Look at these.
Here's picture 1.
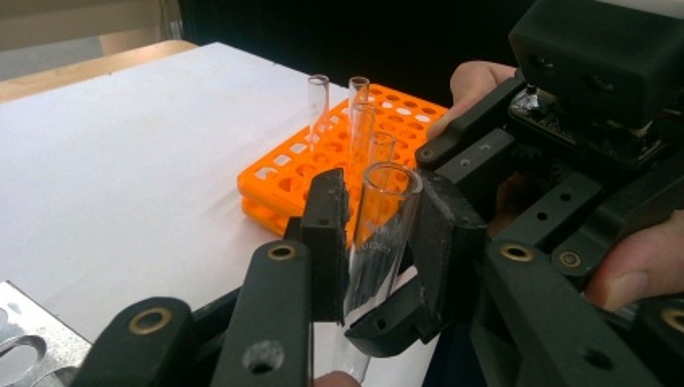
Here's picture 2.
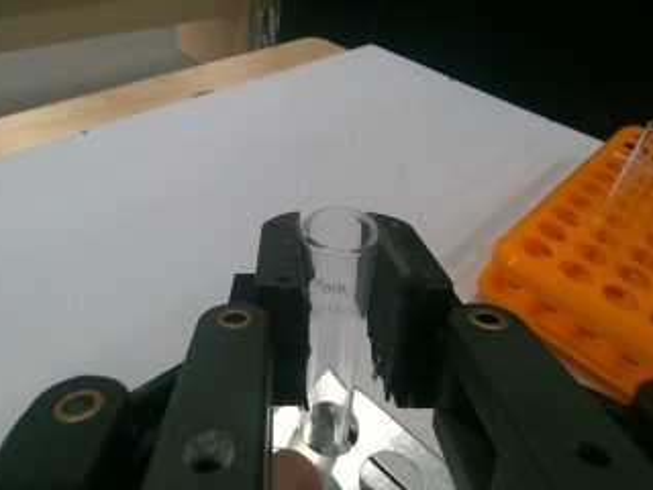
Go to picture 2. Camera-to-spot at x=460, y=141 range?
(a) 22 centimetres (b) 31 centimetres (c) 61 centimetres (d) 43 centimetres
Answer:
d
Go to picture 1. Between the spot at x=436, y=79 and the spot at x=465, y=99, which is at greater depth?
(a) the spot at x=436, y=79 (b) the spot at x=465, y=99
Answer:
a
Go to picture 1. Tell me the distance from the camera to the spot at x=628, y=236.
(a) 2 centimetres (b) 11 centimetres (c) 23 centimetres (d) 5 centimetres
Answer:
b
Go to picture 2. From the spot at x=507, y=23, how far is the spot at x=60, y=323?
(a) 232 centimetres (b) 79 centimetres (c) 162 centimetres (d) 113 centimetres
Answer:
d
